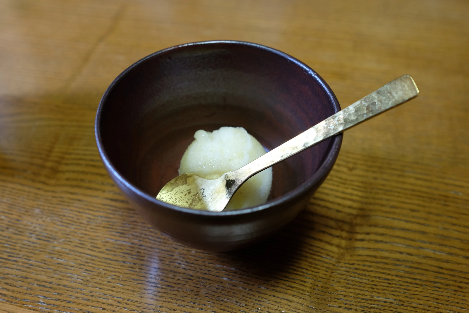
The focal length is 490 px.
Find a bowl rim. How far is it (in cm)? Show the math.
Position in the image: (246, 211)
Opposite edges: (96, 133), (340, 141)
Size in pixels = sqrt((340 - 96)^2 + (141 - 133)^2) = 244 px
True size ≈ 9.9 cm
Distance from the camera = focal length * true size / size in pixels = 490 * 9.9 / 244 = 19.9 cm
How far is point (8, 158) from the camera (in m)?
0.274
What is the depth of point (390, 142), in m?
0.287
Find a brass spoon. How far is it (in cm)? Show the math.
Position in the image: (308, 138)
Opposite edges: (161, 200), (415, 86)
Size in pixels = sqrt((415 - 161)^2 + (200 - 86)^2) = 278 px
True size ≈ 12.5 cm
Distance from the camera = focal length * true size / size in pixels = 490 * 12.5 / 278 = 22.0 cm
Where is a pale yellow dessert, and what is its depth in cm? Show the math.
Position in the image: (228, 159)
Opposite edges: (194, 137), (269, 192)
Size in pixels = sqrt((269 - 194)^2 + (192 - 137)^2) = 93 px
True size ≈ 4.8 cm
Distance from the camera = focal length * true size / size in pixels = 490 * 4.8 / 93 = 25.3 cm
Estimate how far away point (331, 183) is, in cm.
26.8
